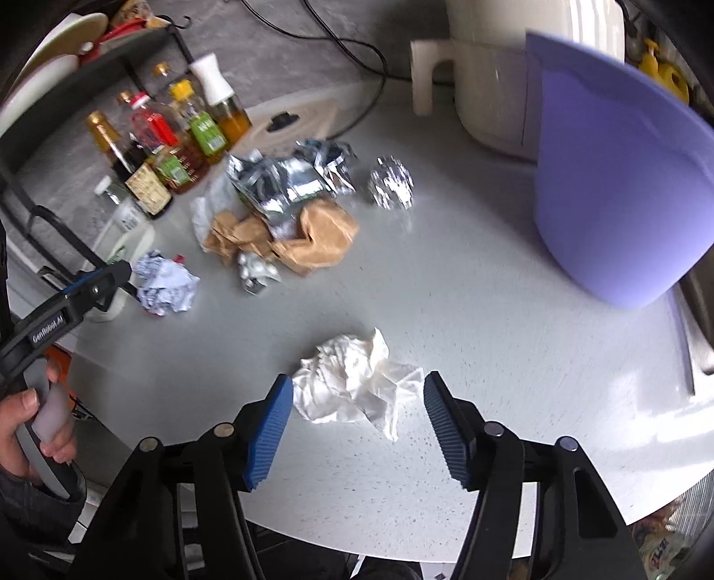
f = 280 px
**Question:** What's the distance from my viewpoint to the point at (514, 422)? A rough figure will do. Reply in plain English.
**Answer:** The distance from the camera to the point at (514, 422) is 14 centimeters.

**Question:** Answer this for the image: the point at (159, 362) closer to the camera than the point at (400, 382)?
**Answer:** No.

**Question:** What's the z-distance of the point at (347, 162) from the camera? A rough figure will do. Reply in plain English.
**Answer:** Seen from the camera, the point at (347, 162) lies at a depth of 26 centimeters.

